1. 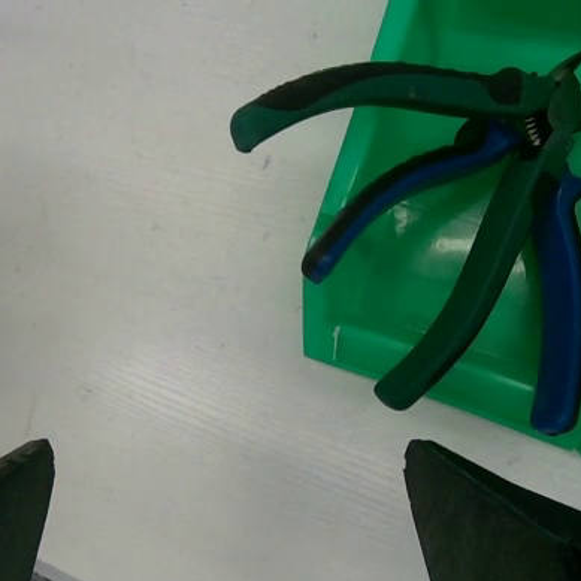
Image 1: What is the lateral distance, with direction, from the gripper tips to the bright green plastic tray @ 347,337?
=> Estimate: 5.1 centimetres to the right.
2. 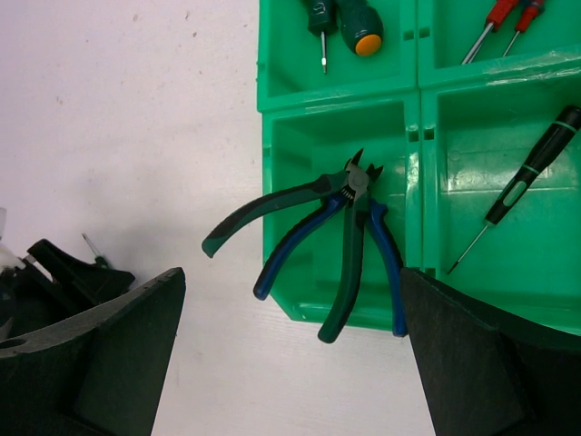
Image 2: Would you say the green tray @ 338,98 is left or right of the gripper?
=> Should be right.
